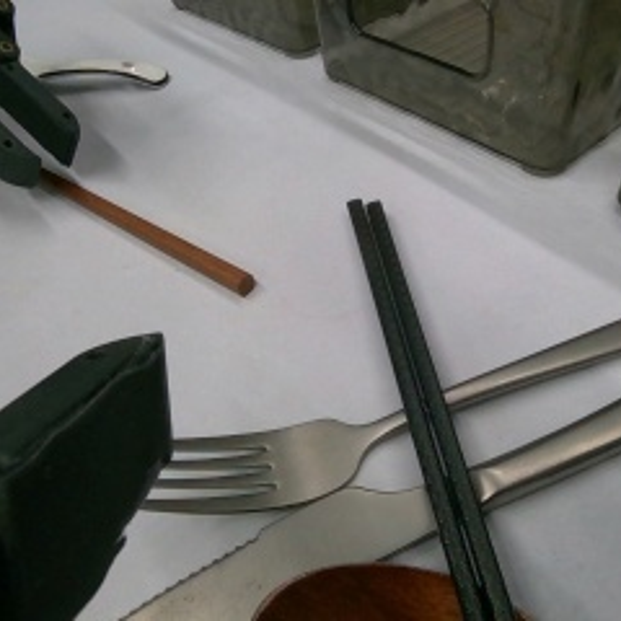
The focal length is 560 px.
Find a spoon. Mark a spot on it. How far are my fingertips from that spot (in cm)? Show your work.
Where the fingertips would meet: at (424, 343), depth ≈ 11.2 cm
Spoon: at (379, 591), depth ≈ 12.0 cm
Ahead = object depth - fingertip depth = 12.0 - 11.2 = 0.8 cm
Right of the fingertips ≈ -0.9 cm
Down from the fingertips ≈ 5.4 cm
Straight-line distance = √(ahead² + right² + down²) = √(0.8² + (-0.9)² + 5.4²) = 5.5 cm
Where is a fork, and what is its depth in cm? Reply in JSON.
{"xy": [275, 469], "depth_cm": 15.1}
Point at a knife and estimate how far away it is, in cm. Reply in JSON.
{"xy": [355, 526], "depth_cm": 13.8}
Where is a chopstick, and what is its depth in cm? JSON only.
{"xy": [461, 526], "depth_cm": 13.1}
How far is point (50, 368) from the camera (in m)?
0.18
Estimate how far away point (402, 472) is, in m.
0.15
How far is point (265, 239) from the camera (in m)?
0.22
